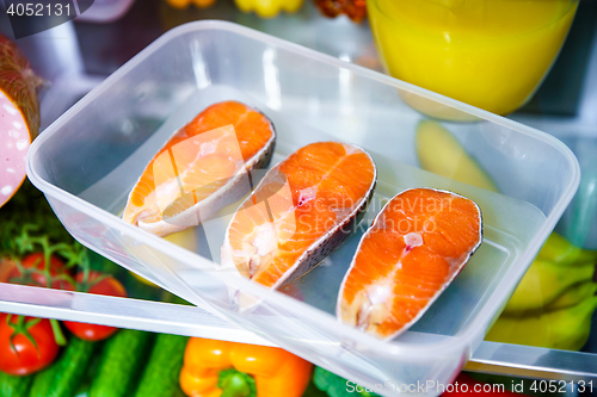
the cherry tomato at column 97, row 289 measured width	4.4 cm
